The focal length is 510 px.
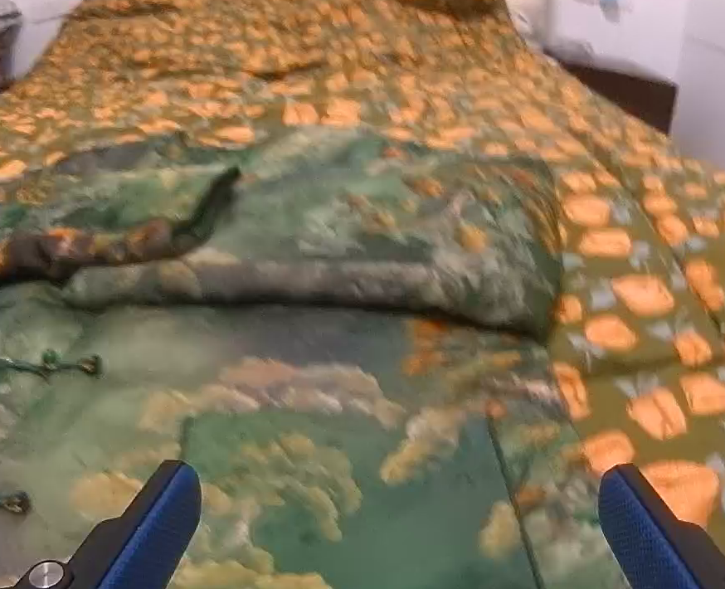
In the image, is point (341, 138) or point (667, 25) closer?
point (341, 138)

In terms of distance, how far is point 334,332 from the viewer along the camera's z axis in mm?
263

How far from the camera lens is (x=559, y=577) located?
0.145m

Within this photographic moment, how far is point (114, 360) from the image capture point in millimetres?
241

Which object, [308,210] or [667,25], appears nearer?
[308,210]

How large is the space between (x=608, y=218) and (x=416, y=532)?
1.150ft

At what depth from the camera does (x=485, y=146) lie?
558 millimetres

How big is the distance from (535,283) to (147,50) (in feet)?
4.369

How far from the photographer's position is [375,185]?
1.195 feet

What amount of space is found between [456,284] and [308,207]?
130 mm

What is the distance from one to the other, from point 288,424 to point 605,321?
21.5 cm

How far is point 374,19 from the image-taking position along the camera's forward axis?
124.4 cm

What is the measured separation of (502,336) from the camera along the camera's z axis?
273 mm

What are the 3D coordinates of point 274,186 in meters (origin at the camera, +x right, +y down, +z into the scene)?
(-0.069, -0.085, 0.390)

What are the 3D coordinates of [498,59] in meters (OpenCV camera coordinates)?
(0.333, -0.601, 1.169)

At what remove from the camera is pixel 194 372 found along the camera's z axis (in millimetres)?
233

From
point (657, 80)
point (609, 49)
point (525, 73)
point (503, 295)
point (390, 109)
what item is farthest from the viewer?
point (609, 49)

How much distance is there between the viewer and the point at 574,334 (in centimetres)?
29.6

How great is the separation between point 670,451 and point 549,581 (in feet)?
0.381

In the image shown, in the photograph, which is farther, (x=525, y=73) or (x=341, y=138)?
(x=525, y=73)

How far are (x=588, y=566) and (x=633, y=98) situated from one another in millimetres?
1634

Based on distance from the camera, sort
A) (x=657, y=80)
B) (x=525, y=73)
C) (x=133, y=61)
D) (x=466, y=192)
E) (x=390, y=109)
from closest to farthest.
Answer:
1. (x=466, y=192)
2. (x=390, y=109)
3. (x=525, y=73)
4. (x=133, y=61)
5. (x=657, y=80)

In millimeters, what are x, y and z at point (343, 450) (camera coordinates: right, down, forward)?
(-8, 63, 199)
